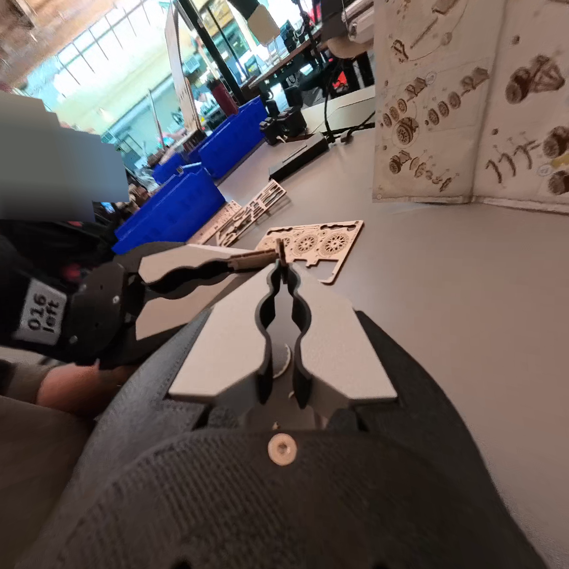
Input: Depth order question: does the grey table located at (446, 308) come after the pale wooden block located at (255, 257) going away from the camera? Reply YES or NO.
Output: YES
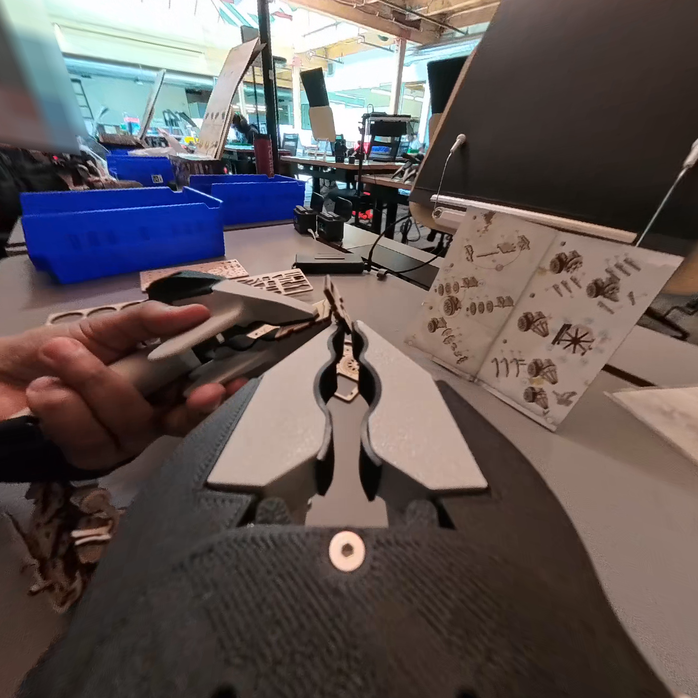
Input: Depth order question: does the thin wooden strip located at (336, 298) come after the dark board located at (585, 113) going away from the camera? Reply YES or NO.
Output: NO
